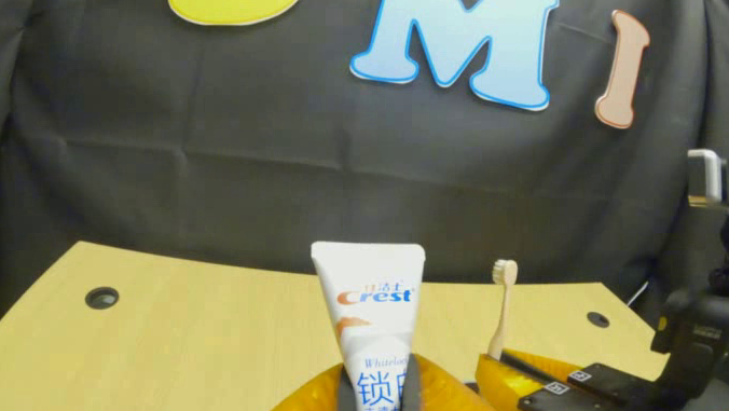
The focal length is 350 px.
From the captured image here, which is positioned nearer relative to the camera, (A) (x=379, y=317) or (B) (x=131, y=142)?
(A) (x=379, y=317)

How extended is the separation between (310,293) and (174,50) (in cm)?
60.5

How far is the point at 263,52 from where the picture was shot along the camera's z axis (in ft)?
1.900

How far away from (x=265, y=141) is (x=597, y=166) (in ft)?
2.483

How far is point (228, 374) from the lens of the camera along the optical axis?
0.353 metres

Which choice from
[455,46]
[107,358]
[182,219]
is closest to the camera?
[107,358]

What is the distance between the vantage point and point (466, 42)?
0.595m

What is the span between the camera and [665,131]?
663mm

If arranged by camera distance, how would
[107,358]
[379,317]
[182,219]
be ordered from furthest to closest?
[182,219]
[107,358]
[379,317]

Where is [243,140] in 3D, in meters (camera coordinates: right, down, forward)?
(-0.238, -0.145, 0.637)

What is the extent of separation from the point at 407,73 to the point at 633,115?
1.948ft

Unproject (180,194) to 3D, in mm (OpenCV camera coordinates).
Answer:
(-392, -29, 663)

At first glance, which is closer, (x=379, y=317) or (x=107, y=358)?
(x=379, y=317)

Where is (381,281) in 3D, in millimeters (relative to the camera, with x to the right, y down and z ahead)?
(6, 32, 124)

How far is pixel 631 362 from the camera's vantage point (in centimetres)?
43.8

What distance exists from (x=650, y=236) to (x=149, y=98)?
1.382m

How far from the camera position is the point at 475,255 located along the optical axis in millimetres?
762

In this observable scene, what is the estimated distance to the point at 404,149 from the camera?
0.665m

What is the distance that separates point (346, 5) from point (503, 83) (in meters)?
0.356

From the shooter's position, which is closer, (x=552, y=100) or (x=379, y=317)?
(x=379, y=317)

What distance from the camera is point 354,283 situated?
0.123m

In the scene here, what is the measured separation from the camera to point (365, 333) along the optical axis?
117mm

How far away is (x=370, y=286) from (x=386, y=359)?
1.24 inches
